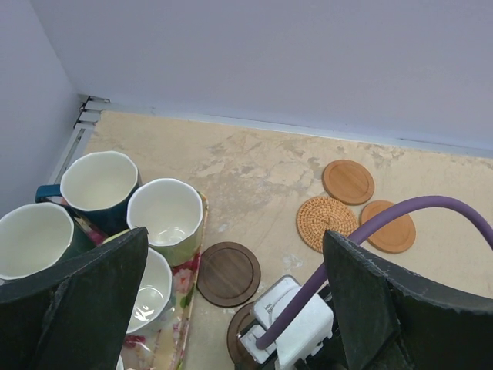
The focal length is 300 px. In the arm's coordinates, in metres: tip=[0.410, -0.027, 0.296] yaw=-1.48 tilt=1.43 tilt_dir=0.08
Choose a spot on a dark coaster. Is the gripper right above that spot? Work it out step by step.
Dark coaster: at (228, 281)
Where the gripper would land: (224, 328)
Offset right in the picture ~ 0.002 m
Offset up in the picture ~ 0.058 m
Picture right, in the arm's axes = (cos(yaw), sin(yaw)) = (cos(-1.48), sin(-1.48)) = (0.091, -0.996)
Picture up, in the arm's axes = (-sin(yaw), cos(yaw)) = (0.996, 0.091)
Move = offset right * picture right + offset up * picture up = 0.002 * (0.091, -0.996) + 0.058 * (0.996, 0.091) = (0.058, 0.003) m
Target = tip + move = (0.410, -0.027) + (0.058, 0.003) = (0.468, -0.024) m
Distance to move = sqrt(0.058**2 + 0.003**2) = 0.058 m
Lined up (within 0.02 m)? 0.058 >= 0.02, so no
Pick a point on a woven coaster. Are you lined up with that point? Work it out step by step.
Woven coaster: at (320, 213)
Where the gripper would land: (224, 328)
Offset right in the picture ~ 0.145 m
Offset up in the picture ~ 0.167 m
Picture right, in the arm's axes = (cos(yaw), sin(yaw)) = (cos(-1.48), sin(-1.48)) = (0.091, -0.996)
Picture up, in the arm's axes = (-sin(yaw), cos(yaw)) = (0.996, 0.091)
Move = offset right * picture right + offset up * picture up = 0.145 * (0.091, -0.996) + 0.167 * (0.996, 0.091) = (0.180, -0.129) m
Target = tip + move = (0.410, -0.027) + (0.180, -0.129) = (0.590, -0.156) m
Distance to move = sqrt(0.180**2 + (-0.129)**2) = 0.221 m
Lined up (within 0.02 m)? 0.221 >= 0.02, so no
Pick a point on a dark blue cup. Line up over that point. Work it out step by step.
Dark blue cup: at (98, 185)
Where the gripper would land: (224, 328)
Offset right in the picture ~ -0.164 m
Offset up in the picture ~ 0.148 m
Picture right, in the arm's axes = (cos(yaw), sin(yaw)) = (cos(-1.48), sin(-1.48)) = (0.091, -0.996)
Picture up, in the arm's axes = (-sin(yaw), cos(yaw)) = (0.996, 0.091)
Move = offset right * picture right + offset up * picture up = -0.164 * (0.091, -0.996) + 0.148 * (0.996, 0.091) = (0.132, 0.177) m
Target = tip + move = (0.410, -0.027) + (0.132, 0.177) = (0.542, 0.150) m
Distance to move = sqrt(0.132**2 + 0.177**2) = 0.221 m
Lined up already (within 0.02 m)? 0.221 >= 0.02, so no
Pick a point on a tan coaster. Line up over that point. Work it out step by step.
Tan coaster: at (347, 180)
Where the gripper would land: (224, 328)
Offset right in the picture ~ 0.200 m
Offset up in the picture ~ 0.232 m
Picture right, in the arm's axes = (cos(yaw), sin(yaw)) = (cos(-1.48), sin(-1.48)) = (0.091, -0.996)
Picture up, in the arm's axes = (-sin(yaw), cos(yaw)) = (0.996, 0.091)
Move = offset right * picture right + offset up * picture up = 0.200 * (0.091, -0.996) + 0.232 * (0.996, 0.091) = (0.249, -0.178) m
Target = tip + move = (0.410, -0.027) + (0.249, -0.178) = (0.659, -0.205) m
Distance to move = sqrt(0.249**2 + (-0.178)**2) = 0.306 m
Lined up already (within 0.02 m)? 0.306 >= 0.02, so no
